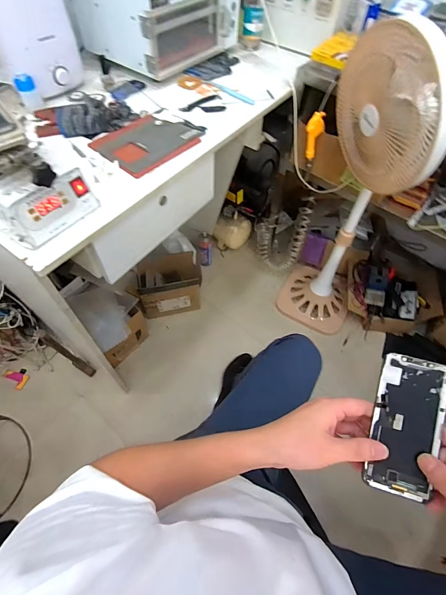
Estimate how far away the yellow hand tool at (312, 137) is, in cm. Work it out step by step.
Edge pixels: (314, 112), (311, 163)
Physical size across the line of sight: about 15.3 cm
Size in pixels = sqrt((314 - 311)^2 + (163 - 112)^2) = 51 px
Focal length: about 310 px
Distance from the camera = focal length * physical size / size in pixels = 310 * 15.3 / 51 = 93.0 cm
